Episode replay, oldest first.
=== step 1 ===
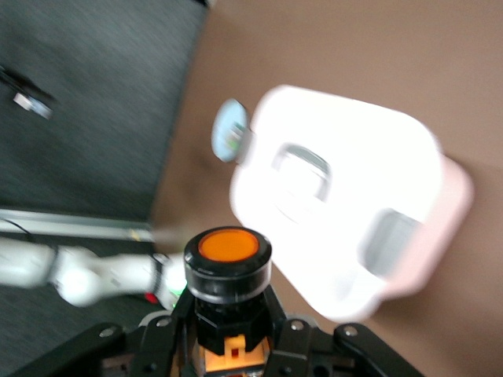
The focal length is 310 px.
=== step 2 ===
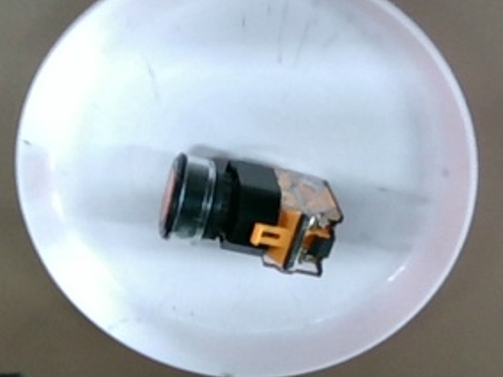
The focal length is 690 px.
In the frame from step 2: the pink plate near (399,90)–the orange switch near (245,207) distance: 8 cm.
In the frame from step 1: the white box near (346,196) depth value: 33 cm.
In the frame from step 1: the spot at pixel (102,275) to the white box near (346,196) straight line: 76 cm.
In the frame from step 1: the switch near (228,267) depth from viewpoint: 12 cm.
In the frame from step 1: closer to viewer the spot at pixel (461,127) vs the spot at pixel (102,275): The spot at pixel (461,127).
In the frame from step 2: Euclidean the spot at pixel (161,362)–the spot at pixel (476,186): 16 cm.
